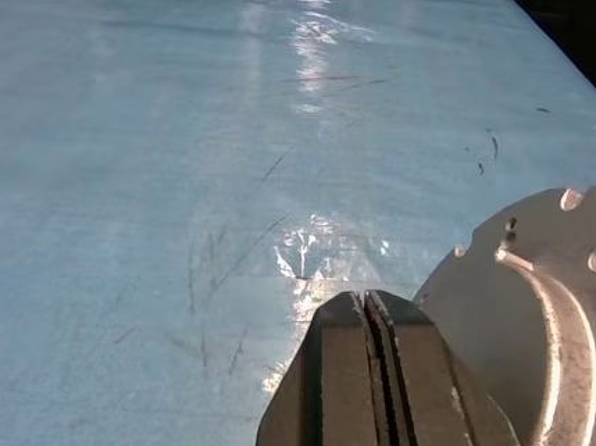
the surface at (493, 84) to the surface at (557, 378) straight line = 39.4 cm
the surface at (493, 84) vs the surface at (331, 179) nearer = the surface at (331, 179)
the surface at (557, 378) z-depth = 9.1 cm
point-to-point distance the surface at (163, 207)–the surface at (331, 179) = 9.3 cm
